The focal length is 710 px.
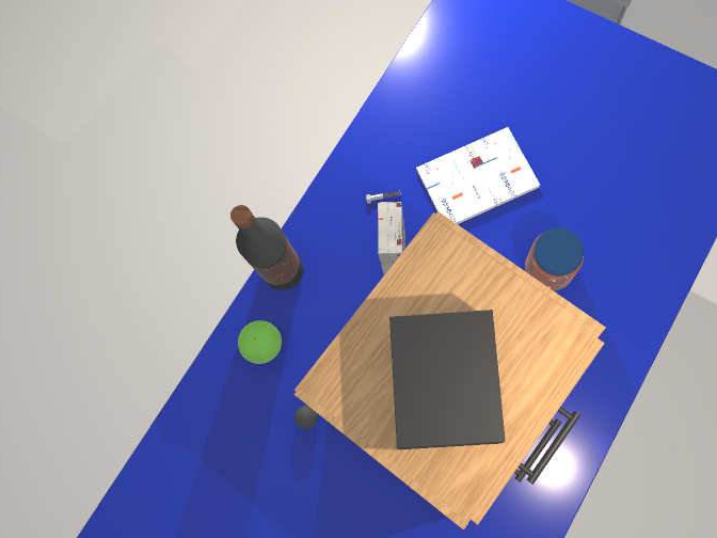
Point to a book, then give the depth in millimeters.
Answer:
(478,176), 1326 millimeters

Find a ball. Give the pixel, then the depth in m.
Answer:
(305, 417), 1.212 m

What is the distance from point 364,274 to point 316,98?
1.186 metres

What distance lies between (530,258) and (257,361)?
501mm

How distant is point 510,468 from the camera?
0.903 metres

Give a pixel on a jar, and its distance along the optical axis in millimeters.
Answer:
(555,257), 1173 millimeters

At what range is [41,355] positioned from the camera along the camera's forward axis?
2199 millimetres

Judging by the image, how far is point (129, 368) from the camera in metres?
2.159

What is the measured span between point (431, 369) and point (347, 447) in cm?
41.7

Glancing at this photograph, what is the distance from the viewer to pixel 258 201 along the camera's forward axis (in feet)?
7.427

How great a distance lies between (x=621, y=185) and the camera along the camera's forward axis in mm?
1306

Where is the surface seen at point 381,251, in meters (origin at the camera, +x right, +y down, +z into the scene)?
(0.037, -0.028, 1.142)

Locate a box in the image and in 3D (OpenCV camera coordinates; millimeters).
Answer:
(446, 380), at (108, 136, 867)

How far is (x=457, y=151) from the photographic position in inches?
52.93

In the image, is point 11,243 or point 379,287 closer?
point 379,287

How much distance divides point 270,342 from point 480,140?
0.545 meters

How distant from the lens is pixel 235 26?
96.35 inches

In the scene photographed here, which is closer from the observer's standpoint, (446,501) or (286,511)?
(446,501)

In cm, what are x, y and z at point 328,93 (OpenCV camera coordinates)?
(-9.9, -57.5, 234.2)

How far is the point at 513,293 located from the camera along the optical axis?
952 mm

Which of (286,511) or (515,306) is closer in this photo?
(515,306)
